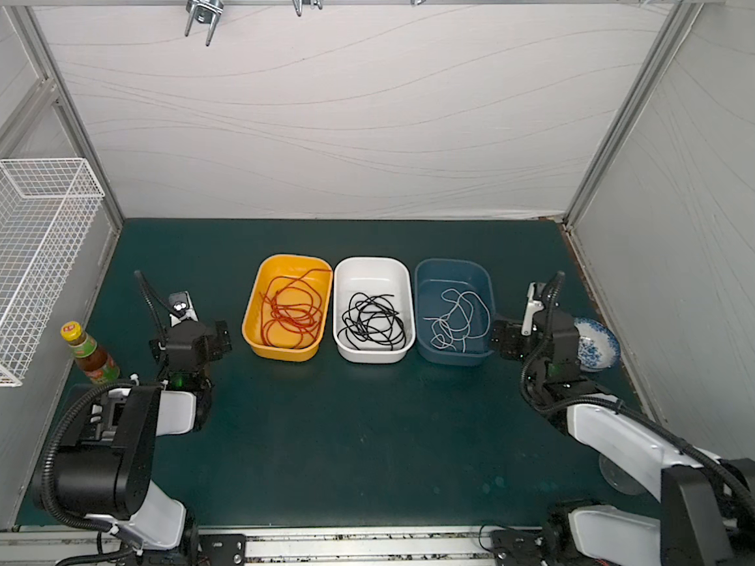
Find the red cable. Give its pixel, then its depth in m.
(293, 311), 1.056 m
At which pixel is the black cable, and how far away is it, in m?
(369, 318), 1.024 m
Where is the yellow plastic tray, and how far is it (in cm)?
(286, 306), 105.7 cm
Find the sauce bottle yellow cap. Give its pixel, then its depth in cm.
(93, 361), 85.6 cm
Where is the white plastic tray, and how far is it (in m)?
(374, 297), 1.067 m
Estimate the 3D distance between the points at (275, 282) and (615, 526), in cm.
73.7
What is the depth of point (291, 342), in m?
1.00
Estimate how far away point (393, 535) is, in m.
0.79
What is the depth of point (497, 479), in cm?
83.3
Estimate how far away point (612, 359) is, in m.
0.95
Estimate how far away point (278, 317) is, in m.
1.03
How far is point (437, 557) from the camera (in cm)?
76.3
